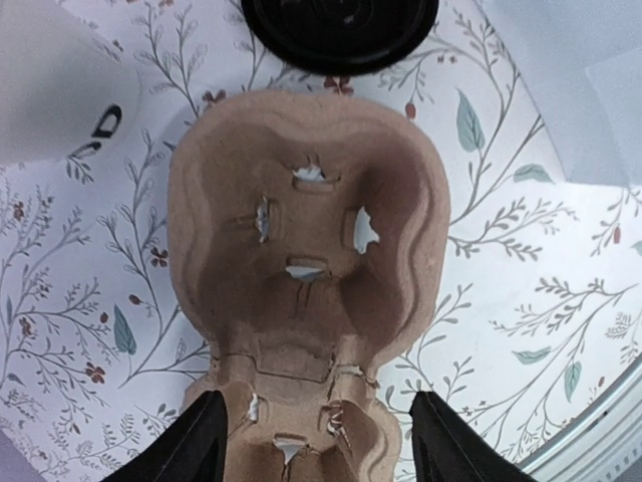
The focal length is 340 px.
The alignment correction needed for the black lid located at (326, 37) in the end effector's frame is 0.003 m right and 0.110 m up.
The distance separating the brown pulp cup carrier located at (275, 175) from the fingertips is 0.104 m.
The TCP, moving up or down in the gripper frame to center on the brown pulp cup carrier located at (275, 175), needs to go 0.045 m up.
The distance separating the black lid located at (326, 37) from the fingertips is 0.154 m.
